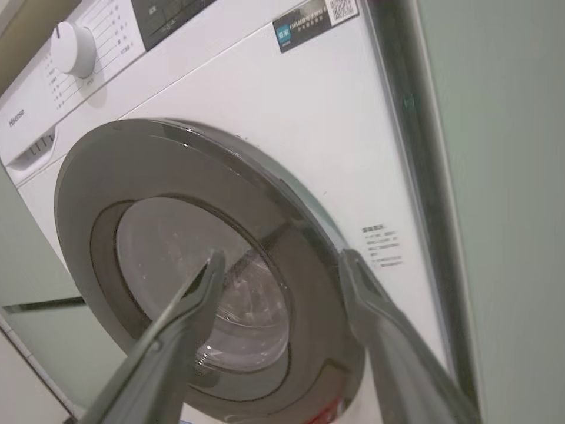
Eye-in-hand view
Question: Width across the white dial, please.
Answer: Roughly 5.5 centimeters.

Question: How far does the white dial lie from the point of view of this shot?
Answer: 31.0 centimeters or so.

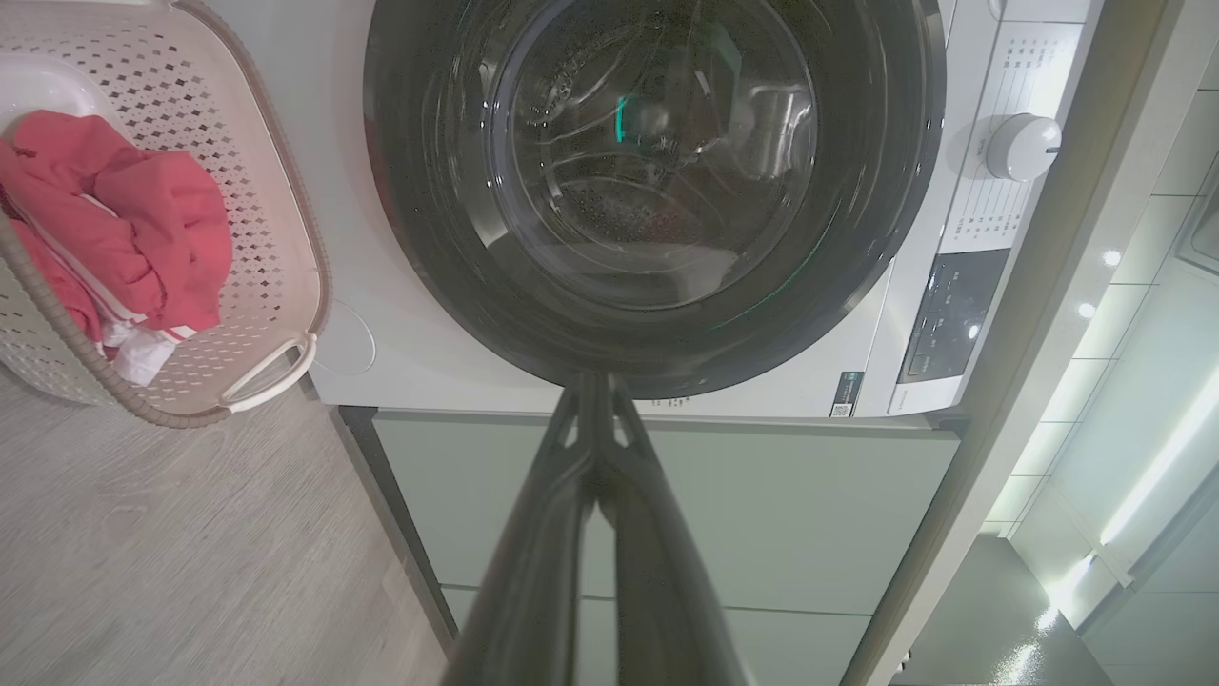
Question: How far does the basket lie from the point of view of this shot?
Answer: 37.2 centimeters or so.

